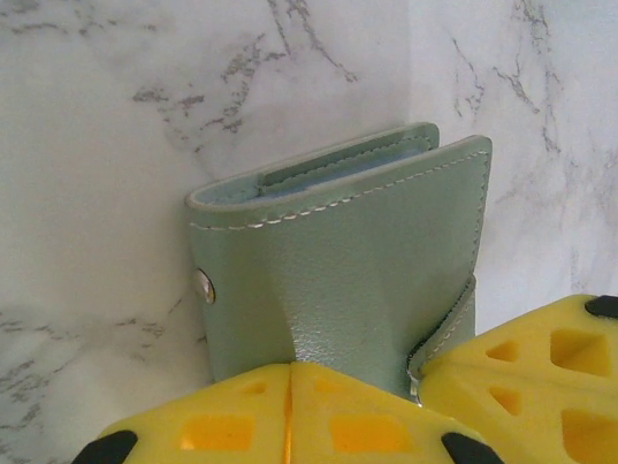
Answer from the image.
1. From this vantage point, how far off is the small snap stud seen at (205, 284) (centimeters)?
7.9 cm.
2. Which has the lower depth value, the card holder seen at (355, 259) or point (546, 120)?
The card holder seen at (355, 259).
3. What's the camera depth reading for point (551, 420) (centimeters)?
8.5 cm.
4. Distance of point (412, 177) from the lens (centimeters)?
9.2 cm.
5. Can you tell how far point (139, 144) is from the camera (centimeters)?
7.2 cm.
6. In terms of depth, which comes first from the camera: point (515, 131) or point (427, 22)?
Point (427, 22).
